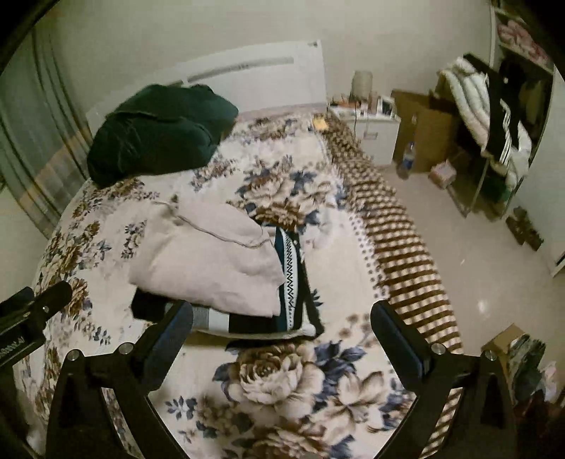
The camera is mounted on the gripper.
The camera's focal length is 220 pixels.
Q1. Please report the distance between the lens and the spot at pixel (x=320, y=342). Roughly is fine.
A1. 42 cm.

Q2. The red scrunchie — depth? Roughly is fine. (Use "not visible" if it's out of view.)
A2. not visible

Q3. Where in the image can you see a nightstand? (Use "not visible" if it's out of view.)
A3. (x=371, y=131)

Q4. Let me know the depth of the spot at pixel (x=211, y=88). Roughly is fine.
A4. 118 cm.

